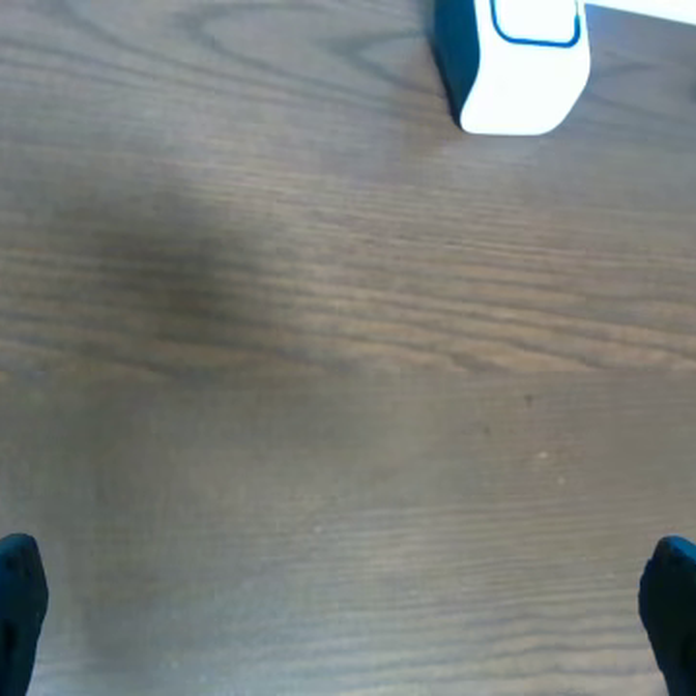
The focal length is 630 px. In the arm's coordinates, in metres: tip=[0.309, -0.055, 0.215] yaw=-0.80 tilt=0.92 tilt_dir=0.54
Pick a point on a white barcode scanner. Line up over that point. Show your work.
White barcode scanner: pixel (507, 41)
Going straight down, the gripper lands at: (197, 612)
Offset right in the image ~ 0.154 m
Offset up in the image ~ 0.341 m
Image right, in the arm's axes = (cos(yaw), sin(yaw)) = (cos(-0.80), sin(-0.80)) = (0.697, -0.717)
Image up, in the arm's axes = (-sin(yaw), cos(yaw)) = (0.717, 0.697)
Move = offset right * image right + offset up * image up = 0.154 * (0.697, -0.717) + 0.341 * (0.717, 0.697) = (0.352, 0.127) m
Target = tip + move = (0.309, -0.055) + (0.352, 0.127) = (0.661, 0.072) m
Distance to move = sqrt(0.352**2 + 0.127**2) = 0.374 m
Lined up before moving (within 0.02 m)? 0.374 >= 0.02, so no
